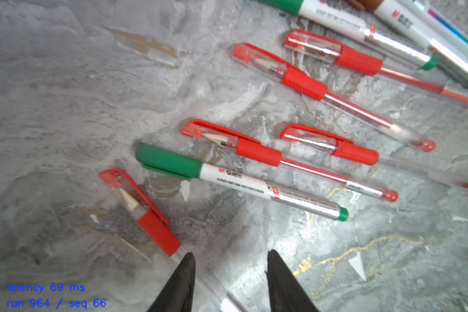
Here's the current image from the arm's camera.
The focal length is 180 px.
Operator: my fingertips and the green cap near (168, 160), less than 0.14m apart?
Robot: yep
